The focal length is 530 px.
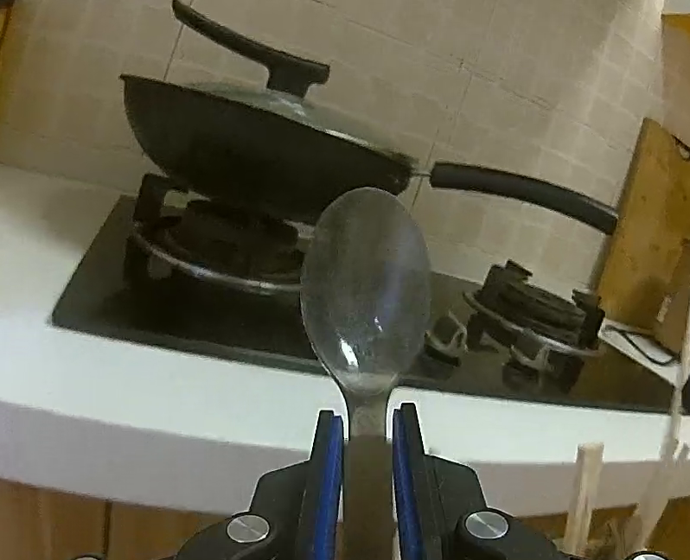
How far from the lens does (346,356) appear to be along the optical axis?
0.412ft

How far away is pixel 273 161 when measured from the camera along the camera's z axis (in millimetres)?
423

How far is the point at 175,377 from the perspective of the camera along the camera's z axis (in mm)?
292

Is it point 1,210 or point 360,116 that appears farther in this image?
point 360,116

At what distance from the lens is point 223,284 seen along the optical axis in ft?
1.500

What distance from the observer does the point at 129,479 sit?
0.241 m

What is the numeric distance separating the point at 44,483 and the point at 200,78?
2.129ft

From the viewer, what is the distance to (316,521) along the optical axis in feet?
0.261

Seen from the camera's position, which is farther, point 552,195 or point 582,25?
point 582,25

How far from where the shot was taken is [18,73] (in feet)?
2.100

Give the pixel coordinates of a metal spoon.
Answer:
(364, 285)

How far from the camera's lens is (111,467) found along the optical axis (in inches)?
9.32

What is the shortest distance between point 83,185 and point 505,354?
60.7 cm

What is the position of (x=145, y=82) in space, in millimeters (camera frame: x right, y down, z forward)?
(-167, -165, 401)

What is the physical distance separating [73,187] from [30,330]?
0.447m

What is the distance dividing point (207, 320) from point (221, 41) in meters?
0.291

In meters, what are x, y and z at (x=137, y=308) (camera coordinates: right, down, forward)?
(-0.145, 0.019, 0.351)

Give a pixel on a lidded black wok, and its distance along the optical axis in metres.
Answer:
(249, 137), 0.403 metres
